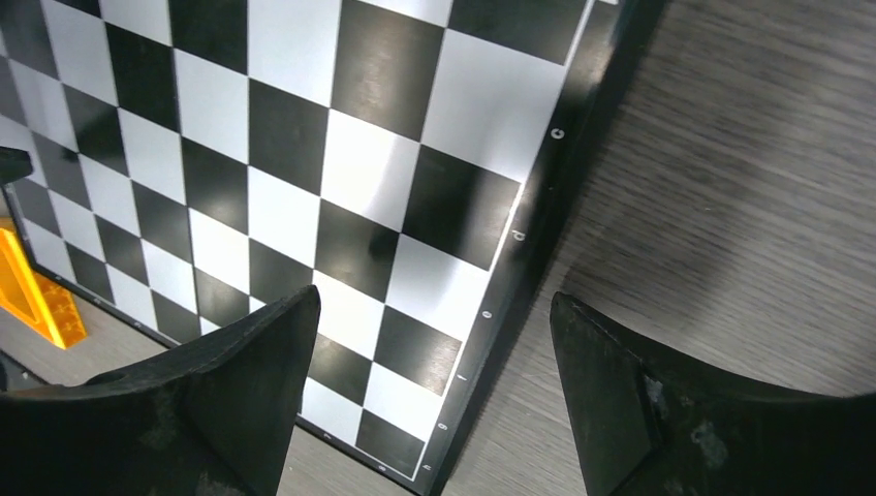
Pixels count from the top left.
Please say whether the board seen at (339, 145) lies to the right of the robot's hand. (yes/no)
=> no
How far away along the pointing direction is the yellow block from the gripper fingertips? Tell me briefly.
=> 80 mm ahead.
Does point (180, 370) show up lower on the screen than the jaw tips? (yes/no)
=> Yes.
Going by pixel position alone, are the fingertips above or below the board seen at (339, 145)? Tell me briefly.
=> The fingertips appear below the board seen at (339, 145) in the photo.
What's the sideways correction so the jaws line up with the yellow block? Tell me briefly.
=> Roughly 270 mm left for the yellow block.
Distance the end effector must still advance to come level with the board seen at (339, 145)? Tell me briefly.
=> Close to 38 mm.
